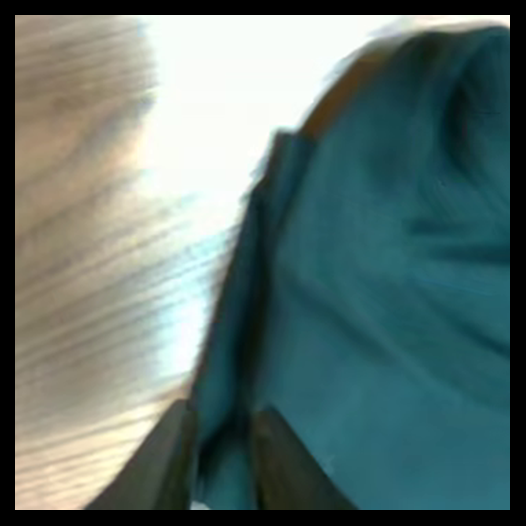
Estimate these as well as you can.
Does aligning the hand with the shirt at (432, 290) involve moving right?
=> yes
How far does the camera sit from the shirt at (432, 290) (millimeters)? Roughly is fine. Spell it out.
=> one hundred eighty-eight millimetres
